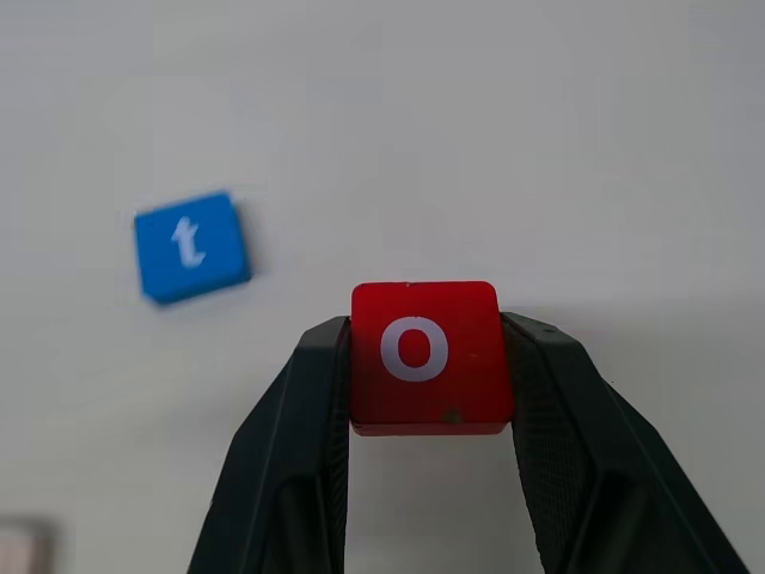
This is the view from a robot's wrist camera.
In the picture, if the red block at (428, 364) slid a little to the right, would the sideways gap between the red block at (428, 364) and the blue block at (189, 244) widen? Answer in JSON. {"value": "yes"}
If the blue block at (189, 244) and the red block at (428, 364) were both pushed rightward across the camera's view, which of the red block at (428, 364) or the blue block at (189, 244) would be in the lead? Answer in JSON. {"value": "the red block"}
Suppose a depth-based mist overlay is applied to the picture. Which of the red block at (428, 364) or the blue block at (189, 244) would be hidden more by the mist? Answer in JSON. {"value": "the blue block"}
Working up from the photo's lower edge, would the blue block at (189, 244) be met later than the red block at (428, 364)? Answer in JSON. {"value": "yes"}
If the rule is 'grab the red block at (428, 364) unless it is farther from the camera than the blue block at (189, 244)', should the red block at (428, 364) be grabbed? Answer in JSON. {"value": "yes"}
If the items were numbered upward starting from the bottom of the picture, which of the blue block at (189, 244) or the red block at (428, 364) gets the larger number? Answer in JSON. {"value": "the blue block"}
